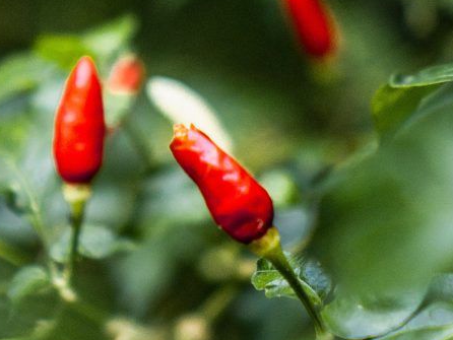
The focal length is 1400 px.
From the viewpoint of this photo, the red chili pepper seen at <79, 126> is 24.9cm away.
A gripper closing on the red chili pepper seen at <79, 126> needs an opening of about 0.9cm.
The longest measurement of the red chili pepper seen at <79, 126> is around 2.3cm.
